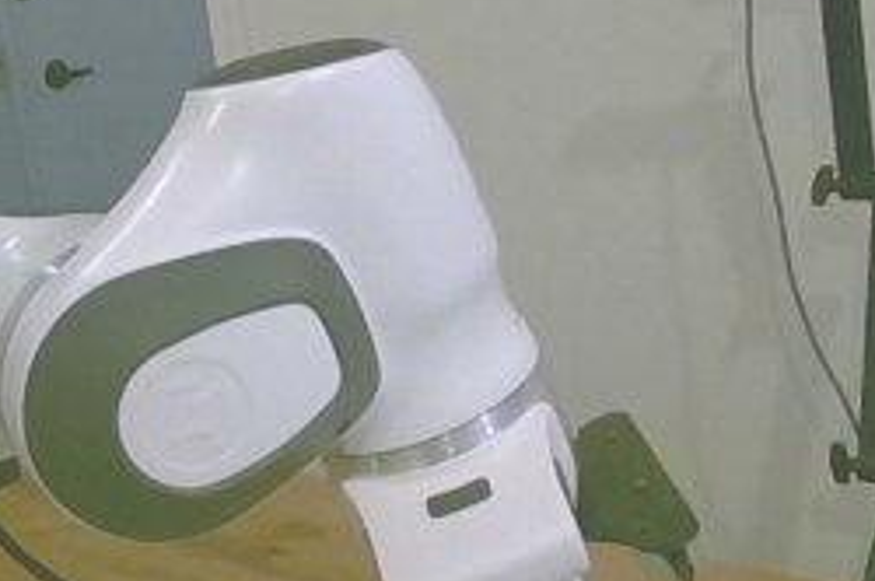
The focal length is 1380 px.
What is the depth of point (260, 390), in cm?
40.8
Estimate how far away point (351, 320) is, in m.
0.42
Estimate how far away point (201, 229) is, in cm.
41.8
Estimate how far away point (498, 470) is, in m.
0.45
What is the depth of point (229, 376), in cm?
40.5
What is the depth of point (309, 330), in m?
0.41
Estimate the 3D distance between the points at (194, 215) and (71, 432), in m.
0.07
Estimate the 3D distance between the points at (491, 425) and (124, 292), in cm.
13.2
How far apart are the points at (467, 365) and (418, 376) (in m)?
0.02
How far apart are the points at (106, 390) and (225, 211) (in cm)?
6.7
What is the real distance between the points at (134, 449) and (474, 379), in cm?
11.7
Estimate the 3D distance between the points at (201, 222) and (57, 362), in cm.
6.1
